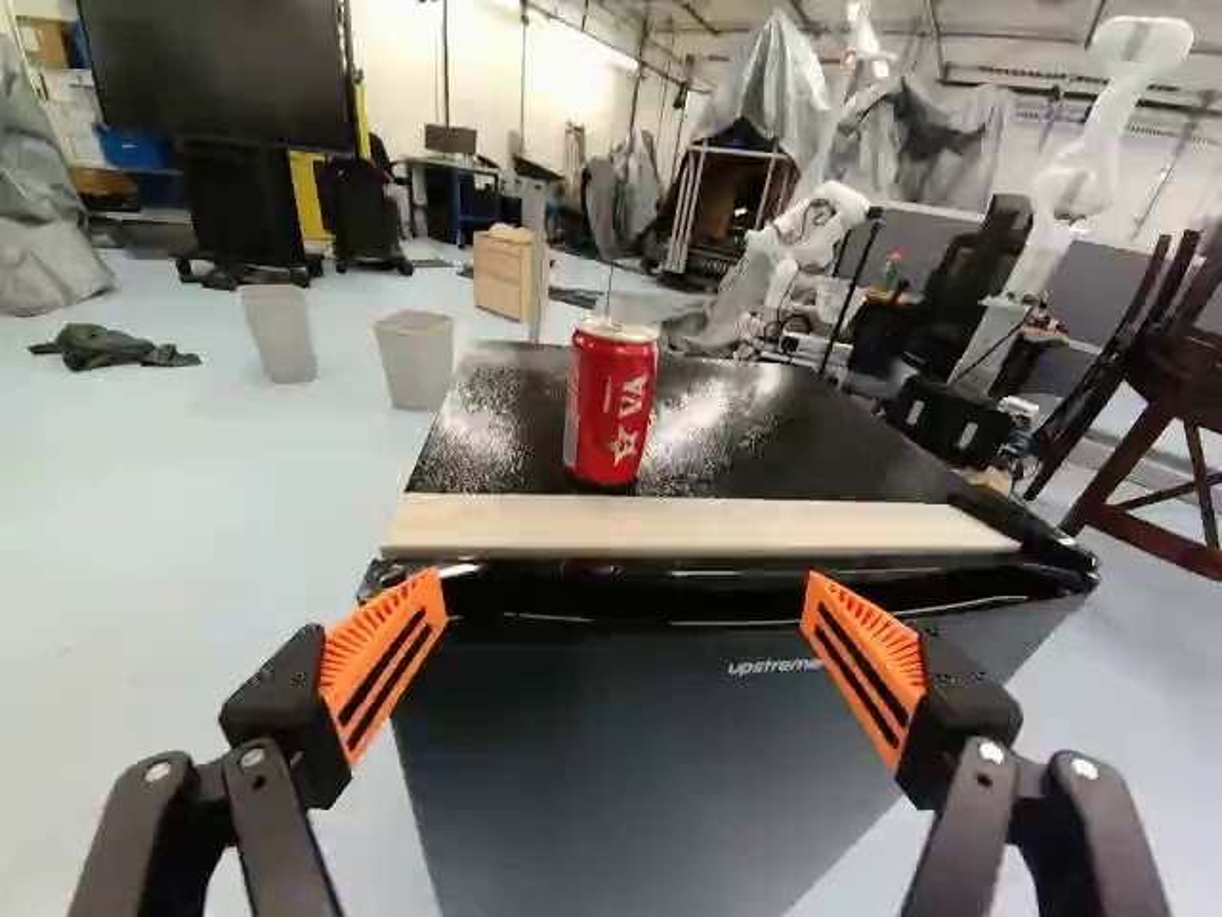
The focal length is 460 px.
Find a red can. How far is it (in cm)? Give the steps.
Pixel: (611, 400)
Endpoints: (602, 486), (617, 323)
Apparent size = sqrt((617 - 602)^2 + (486 - 323)^2) = 164 px
Actual size: about 11.2 cm
Depth = focal length * actual size / apparent size = 460 * 11.2 / 164 = 31.4 cm
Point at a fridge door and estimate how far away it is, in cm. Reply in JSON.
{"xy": [611, 763], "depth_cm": 32.2}
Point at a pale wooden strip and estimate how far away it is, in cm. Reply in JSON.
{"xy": [707, 524], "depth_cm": 30.5}
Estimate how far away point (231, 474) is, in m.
1.498
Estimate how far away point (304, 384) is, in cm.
214.4
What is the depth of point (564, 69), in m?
6.757
